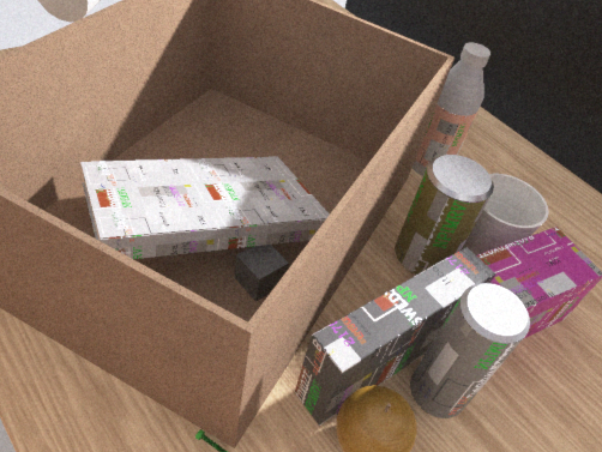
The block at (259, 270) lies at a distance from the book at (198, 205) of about 0.08 m.
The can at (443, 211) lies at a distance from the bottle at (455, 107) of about 0.17 m.
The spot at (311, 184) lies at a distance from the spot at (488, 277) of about 0.26 m.
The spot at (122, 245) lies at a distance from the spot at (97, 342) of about 0.08 m.
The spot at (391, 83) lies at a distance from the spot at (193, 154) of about 0.25 m.
